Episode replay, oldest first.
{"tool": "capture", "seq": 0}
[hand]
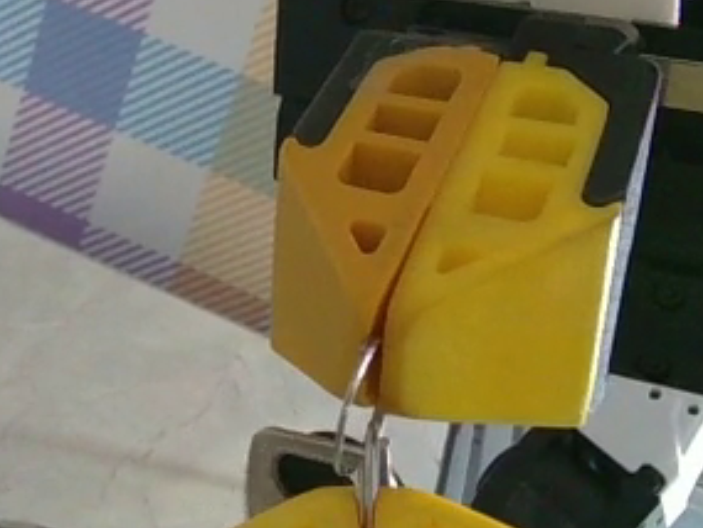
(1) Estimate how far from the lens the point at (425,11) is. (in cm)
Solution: 18.0 centimetres
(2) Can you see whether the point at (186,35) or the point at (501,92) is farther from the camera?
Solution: The point at (186,35)
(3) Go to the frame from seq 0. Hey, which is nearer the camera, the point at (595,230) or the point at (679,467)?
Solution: The point at (595,230)
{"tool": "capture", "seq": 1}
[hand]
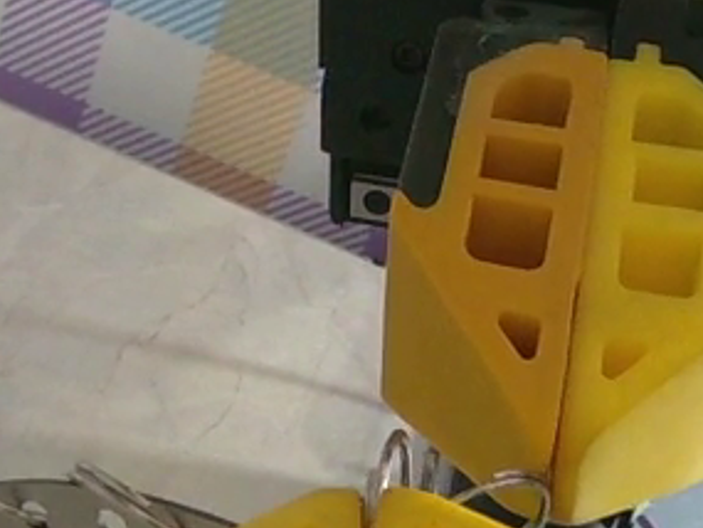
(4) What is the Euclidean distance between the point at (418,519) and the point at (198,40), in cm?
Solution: 72.7 centimetres
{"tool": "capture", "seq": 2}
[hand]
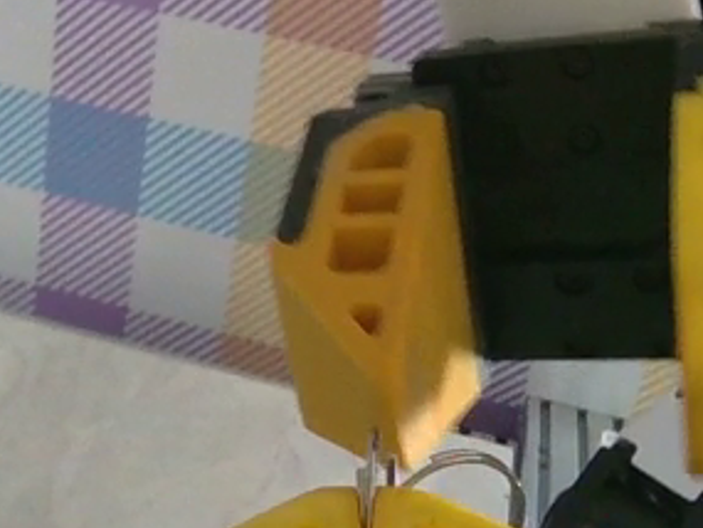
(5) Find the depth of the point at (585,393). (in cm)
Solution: 81.1 centimetres
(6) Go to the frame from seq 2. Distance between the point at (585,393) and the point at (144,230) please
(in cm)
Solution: 39.7 centimetres
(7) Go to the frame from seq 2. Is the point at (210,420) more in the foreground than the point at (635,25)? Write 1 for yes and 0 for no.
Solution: 0
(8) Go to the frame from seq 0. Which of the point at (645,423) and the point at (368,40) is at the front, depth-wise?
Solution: The point at (368,40)
